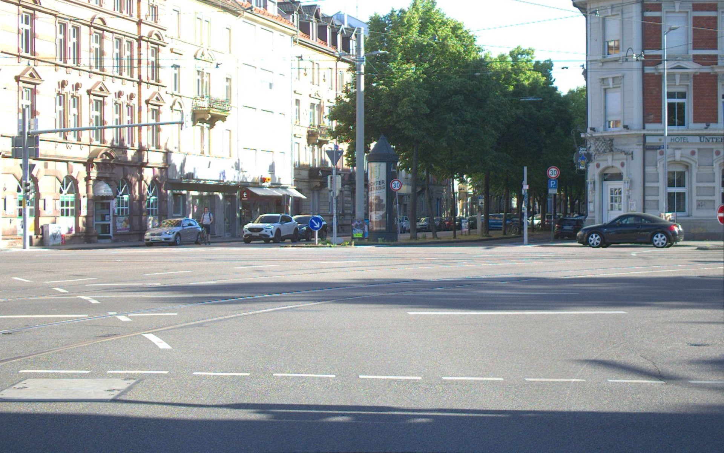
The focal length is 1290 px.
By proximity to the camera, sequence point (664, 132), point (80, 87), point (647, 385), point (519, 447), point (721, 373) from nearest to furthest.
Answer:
point (519, 447), point (647, 385), point (721, 373), point (664, 132), point (80, 87)

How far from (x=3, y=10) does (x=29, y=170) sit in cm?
744

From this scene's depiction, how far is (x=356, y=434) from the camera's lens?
8391mm

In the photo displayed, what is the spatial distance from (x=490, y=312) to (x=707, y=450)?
9281mm

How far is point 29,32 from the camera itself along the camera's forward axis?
60826 mm

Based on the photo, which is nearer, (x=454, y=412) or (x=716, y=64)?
(x=454, y=412)

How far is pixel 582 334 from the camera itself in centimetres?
1463

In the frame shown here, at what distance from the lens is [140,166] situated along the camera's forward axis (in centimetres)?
7188

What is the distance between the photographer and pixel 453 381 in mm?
10740

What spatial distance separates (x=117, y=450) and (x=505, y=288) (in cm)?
1455

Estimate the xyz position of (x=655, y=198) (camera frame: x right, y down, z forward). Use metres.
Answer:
(13.20, -1.03, 57.50)

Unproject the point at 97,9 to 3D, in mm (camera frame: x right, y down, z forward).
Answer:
(-13712, -11005, 67500)

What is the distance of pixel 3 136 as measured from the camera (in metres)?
58.9

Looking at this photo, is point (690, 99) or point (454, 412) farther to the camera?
point (690, 99)

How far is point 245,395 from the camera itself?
979cm

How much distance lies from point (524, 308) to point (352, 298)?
281 cm

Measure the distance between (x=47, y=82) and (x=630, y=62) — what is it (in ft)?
90.5

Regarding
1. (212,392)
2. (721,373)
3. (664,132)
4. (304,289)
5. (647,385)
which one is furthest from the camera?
(664,132)

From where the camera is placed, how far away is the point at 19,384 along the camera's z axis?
33.6 ft

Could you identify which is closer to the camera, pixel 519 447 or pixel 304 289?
pixel 519 447

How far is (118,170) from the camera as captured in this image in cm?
6926

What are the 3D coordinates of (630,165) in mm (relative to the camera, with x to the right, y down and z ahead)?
(12205, -2504, 58252)

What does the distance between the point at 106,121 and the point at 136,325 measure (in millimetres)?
55098
